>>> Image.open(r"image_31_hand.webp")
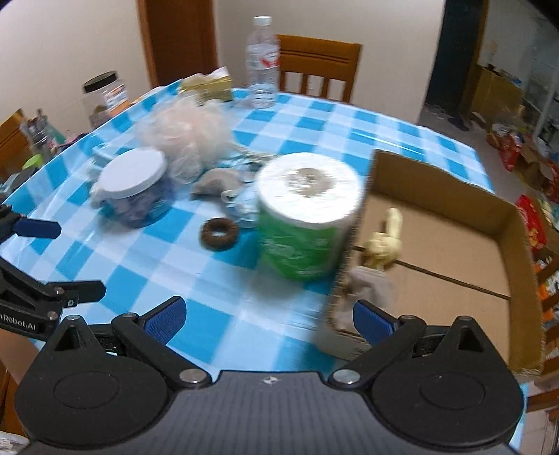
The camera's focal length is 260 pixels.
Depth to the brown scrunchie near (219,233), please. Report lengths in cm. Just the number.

32.2

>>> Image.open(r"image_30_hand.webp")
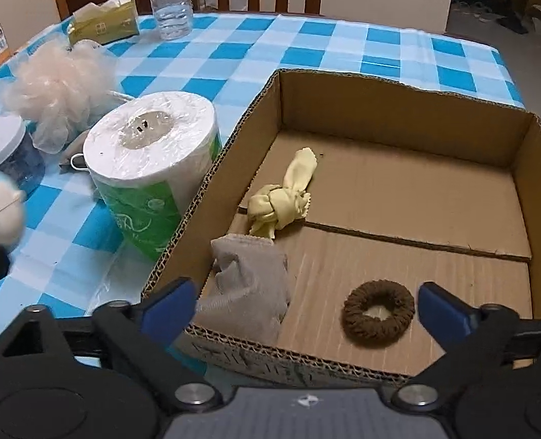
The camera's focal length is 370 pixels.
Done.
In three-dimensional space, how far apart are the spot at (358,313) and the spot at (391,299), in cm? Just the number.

2.6

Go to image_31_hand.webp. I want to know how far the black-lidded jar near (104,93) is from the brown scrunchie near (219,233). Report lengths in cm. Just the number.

48.3

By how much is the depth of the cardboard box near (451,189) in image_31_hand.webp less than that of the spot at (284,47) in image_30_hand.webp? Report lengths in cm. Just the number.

23.4

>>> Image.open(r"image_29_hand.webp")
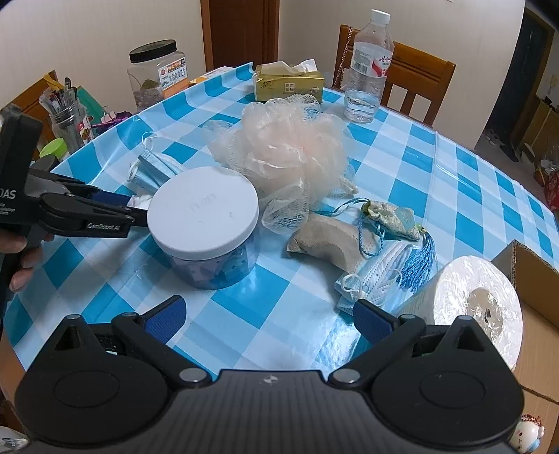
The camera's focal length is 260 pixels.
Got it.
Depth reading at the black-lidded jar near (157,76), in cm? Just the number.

37.2

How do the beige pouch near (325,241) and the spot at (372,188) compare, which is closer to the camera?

beige pouch near (325,241)

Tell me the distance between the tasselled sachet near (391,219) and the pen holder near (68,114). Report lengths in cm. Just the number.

49.7

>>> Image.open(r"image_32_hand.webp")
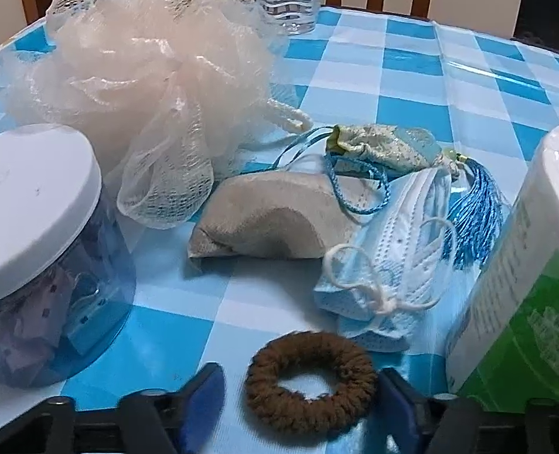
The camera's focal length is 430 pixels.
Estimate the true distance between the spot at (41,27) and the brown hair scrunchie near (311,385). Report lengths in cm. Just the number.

55.0

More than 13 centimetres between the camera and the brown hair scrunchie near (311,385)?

Yes

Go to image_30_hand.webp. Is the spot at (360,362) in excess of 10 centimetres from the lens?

Yes

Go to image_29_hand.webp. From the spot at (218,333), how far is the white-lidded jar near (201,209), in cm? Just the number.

11.1

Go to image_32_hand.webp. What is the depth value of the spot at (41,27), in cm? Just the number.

46.5

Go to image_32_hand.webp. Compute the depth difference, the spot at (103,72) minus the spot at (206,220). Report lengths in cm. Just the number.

-2.7

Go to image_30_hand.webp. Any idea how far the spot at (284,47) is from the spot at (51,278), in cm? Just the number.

44.7

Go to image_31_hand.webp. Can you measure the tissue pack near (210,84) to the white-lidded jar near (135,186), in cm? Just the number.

40.6

